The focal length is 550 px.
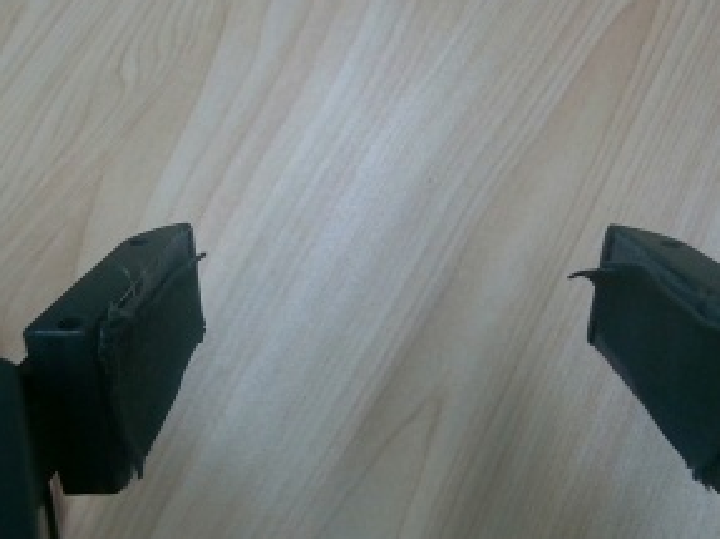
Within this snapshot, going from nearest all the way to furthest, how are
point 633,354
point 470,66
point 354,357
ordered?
point 633,354 < point 354,357 < point 470,66

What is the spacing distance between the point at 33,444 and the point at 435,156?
12.9 centimetres

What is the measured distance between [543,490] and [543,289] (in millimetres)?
49

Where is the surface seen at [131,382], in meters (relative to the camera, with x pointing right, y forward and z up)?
(-0.033, 0.077, -0.016)

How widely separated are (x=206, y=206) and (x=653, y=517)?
5.75 inches

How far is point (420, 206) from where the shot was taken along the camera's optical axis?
158 mm

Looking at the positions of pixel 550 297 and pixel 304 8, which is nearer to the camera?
pixel 550 297

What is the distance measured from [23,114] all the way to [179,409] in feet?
0.456

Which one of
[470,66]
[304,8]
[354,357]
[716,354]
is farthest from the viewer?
[304,8]

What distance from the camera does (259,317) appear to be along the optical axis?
0.156 meters

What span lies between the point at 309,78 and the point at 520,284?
0.099m

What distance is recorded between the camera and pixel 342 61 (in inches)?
7.21

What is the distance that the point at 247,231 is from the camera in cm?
16.7

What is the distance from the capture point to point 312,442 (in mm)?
140

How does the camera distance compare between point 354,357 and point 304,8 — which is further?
point 304,8

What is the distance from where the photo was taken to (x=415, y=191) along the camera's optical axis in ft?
0.523

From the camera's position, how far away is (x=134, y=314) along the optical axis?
7.9 centimetres

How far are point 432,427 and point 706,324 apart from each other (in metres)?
0.075

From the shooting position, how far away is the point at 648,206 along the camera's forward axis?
14.4cm

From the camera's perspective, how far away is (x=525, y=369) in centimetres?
13.6

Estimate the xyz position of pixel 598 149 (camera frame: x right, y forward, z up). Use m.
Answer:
(0.067, 0.153, 0.034)

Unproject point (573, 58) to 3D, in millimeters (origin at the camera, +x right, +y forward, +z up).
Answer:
(65, 165, 64)

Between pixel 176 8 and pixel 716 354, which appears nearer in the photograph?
pixel 716 354
